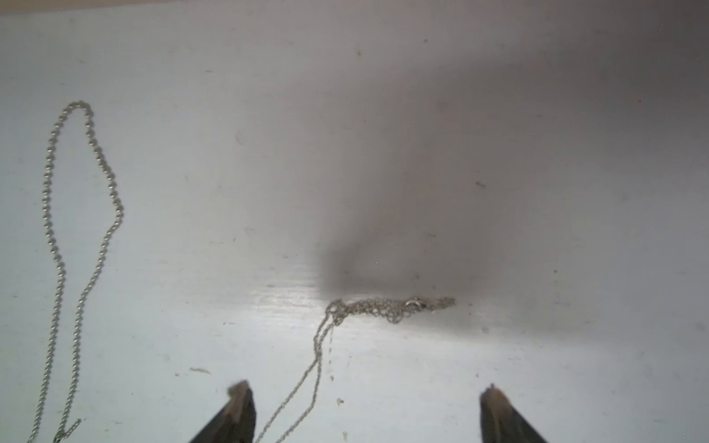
### Point (621, 129): less than 5.8 centimetres from camera? Return a boolean.
False

### Guess how far point (304, 308) is from the lens. Answer in cm. Roughly is fine.
13 centimetres

### Guess how far point (199, 74) is from the lens. Answer in cm. Roughly is fine.
12 centimetres

### Say which is nearer to the lens: point (531, 103) or point (111, 149).
Point (531, 103)

